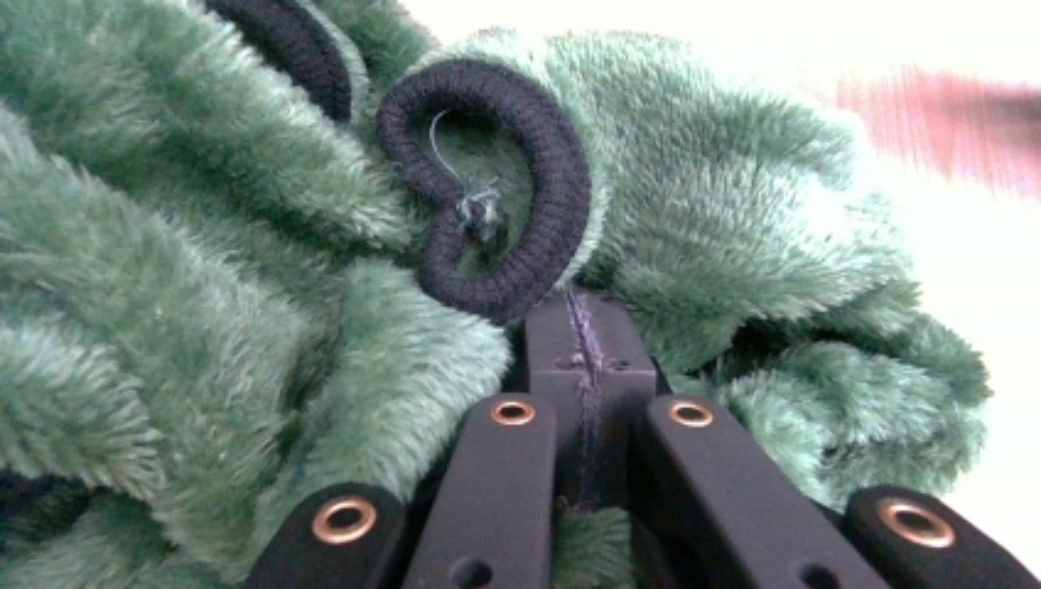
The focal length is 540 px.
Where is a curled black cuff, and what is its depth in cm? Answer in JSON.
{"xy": [472, 87], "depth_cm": 8.8}
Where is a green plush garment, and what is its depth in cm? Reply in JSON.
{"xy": [239, 369], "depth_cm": 8.3}
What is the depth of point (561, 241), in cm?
8.7
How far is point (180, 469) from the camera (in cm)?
7.6
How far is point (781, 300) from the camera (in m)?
0.09
